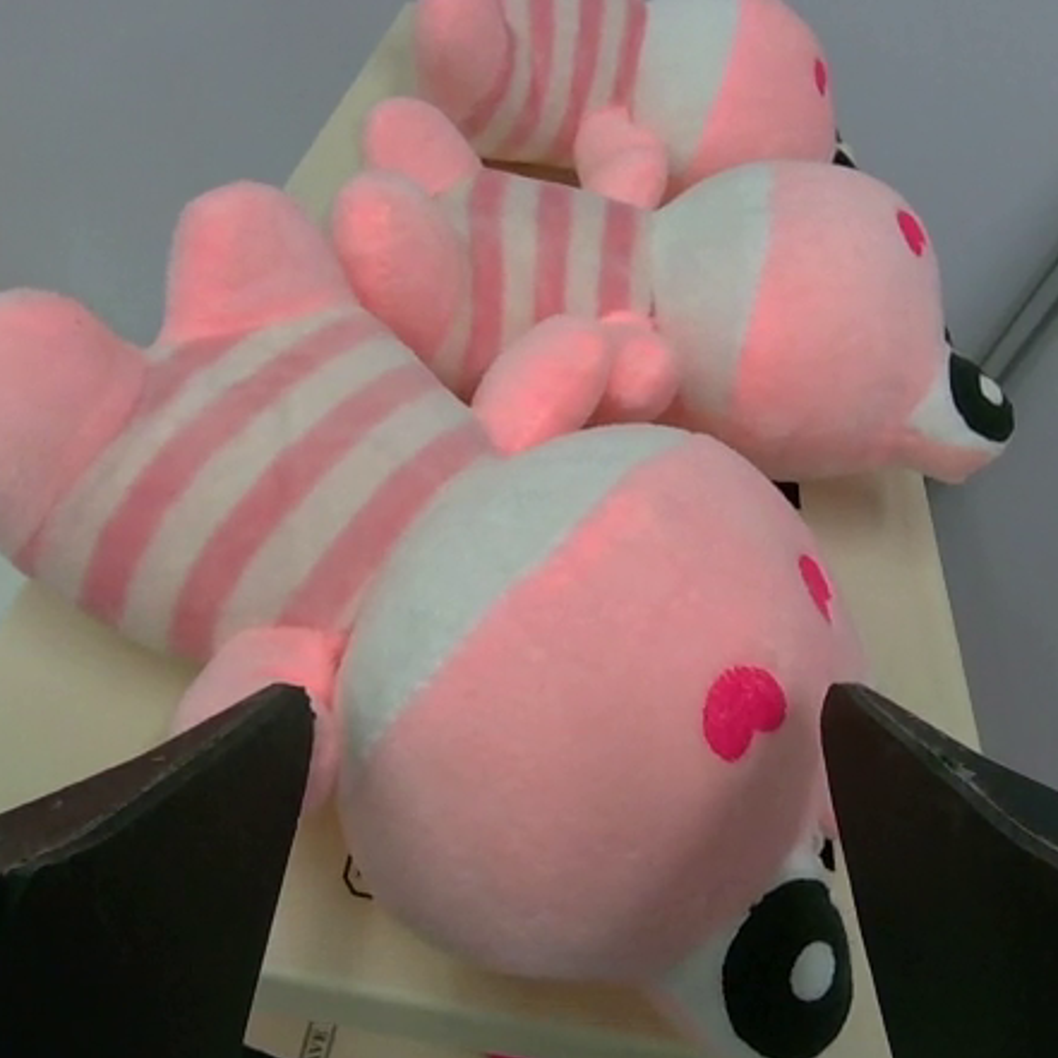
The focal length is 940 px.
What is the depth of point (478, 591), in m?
0.149
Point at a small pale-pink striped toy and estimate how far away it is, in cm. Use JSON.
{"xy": [771, 308], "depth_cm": 22.8}
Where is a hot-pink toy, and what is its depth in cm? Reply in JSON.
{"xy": [653, 94], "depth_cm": 35.0}
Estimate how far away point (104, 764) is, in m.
0.184
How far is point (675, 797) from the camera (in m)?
0.144
